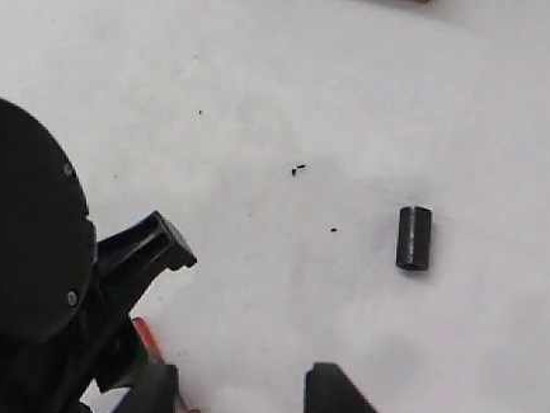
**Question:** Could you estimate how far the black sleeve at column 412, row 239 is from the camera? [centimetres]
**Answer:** 34.1 centimetres

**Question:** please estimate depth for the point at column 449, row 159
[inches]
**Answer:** 14.5 inches

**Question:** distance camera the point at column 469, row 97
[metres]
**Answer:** 0.379 metres

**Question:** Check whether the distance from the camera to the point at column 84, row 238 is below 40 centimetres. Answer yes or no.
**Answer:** Yes

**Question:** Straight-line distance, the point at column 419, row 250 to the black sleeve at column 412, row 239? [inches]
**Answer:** 0.3 inches

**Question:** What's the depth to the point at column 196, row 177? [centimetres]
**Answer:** 38.4 centimetres

